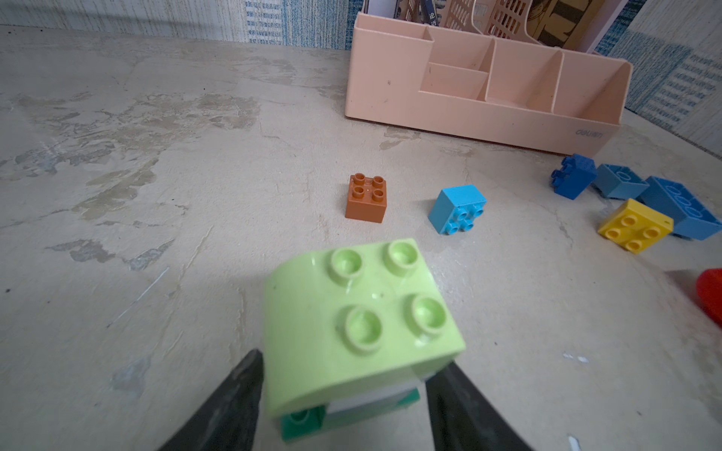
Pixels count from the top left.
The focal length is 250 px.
Query: Quick check: how far is the light blue brick at [457, 208] from the pink plastic organizer at [469, 116]?
A. 6.0 in
B. 2.8 in
Result: A
Query: I'm trying to figure out if the brown brick at [366, 198] or the pink plastic organizer is closer to the camera. Which?
A. the pink plastic organizer
B. the brown brick
Result: B
Query: Across, is the light blue brick at [457, 208] bigger than 0.8 in?
A. No
B. Yes
Result: B
Query: Let's figure out how wide the brown brick at [366, 198] is.
A. 1.2 in
B. 2.6 in
Result: A
Query: Give the depth of the light blue brick at [457, 208] relative to the camera.
A. 7.3 in
B. 3.7 in
Result: A
